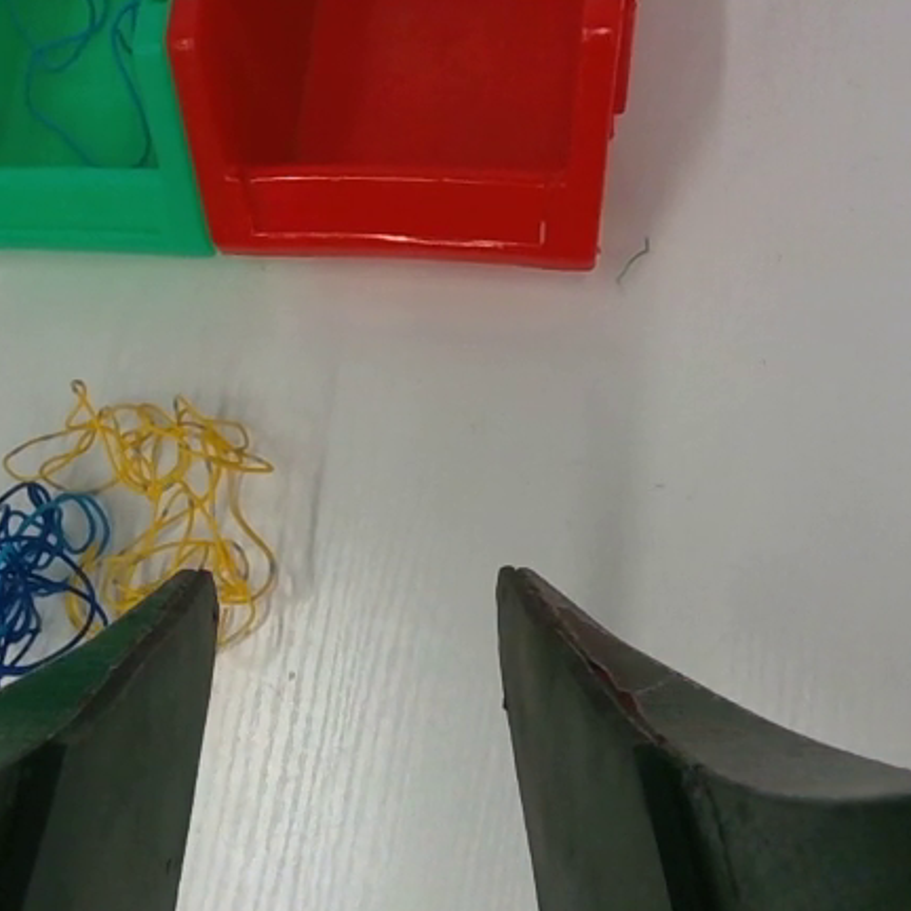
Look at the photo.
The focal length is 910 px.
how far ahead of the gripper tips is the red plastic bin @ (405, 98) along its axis approx. 21.9 centimetres
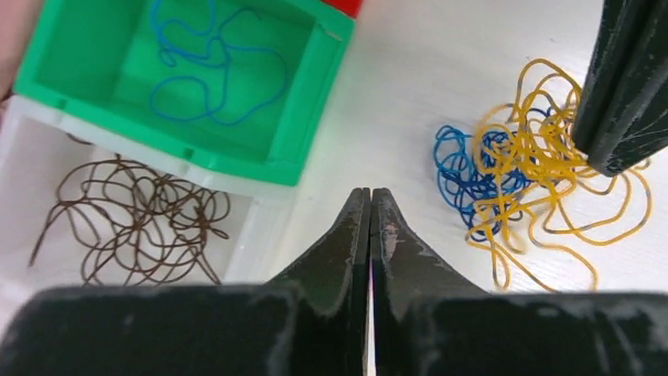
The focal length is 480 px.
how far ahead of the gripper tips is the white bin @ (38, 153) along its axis approx. 11.3 centimetres
